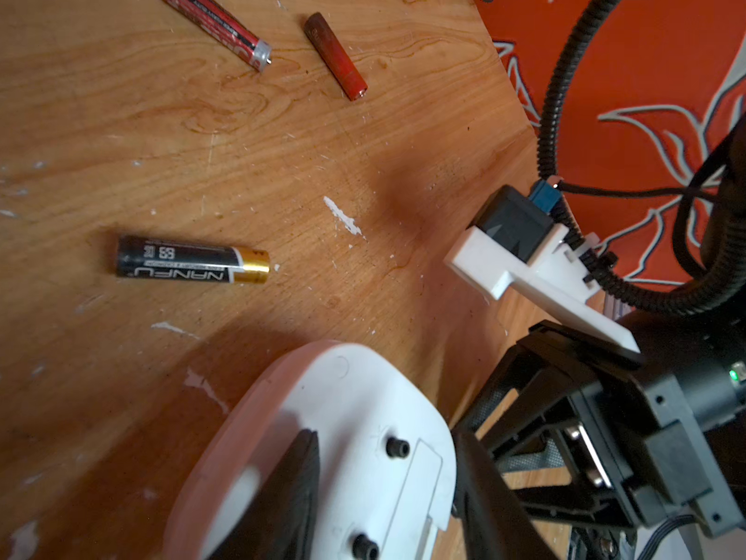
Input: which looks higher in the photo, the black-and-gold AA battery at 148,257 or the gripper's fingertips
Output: The black-and-gold AA battery at 148,257 is higher in the photo.
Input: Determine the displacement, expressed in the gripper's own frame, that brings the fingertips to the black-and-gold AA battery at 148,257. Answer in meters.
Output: You'd move 0.081 m left, 0.044 m up and 0.033 m forward.
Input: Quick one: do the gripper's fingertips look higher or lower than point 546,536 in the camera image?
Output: The gripper's fingertips are higher in the camera image.
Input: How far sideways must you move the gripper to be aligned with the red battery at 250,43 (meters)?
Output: 0.069 m left, approximately.
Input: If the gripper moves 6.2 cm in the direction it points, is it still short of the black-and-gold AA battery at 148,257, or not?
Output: no
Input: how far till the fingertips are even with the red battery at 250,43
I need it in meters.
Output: 0.122 m more.
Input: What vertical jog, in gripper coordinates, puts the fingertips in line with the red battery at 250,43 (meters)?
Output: For the arm to point straight at the red battery at 250,43, its up/down shift in the end effector's frame is 0.112 m up.
